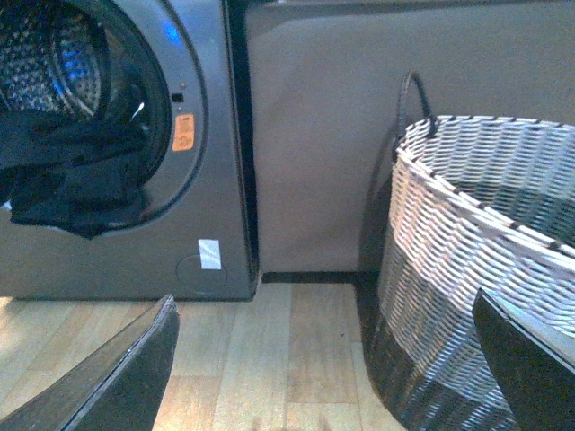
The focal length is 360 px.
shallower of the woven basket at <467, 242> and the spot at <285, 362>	the woven basket at <467, 242>
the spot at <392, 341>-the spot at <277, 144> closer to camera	the spot at <392, 341>
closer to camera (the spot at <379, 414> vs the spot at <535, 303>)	the spot at <535, 303>
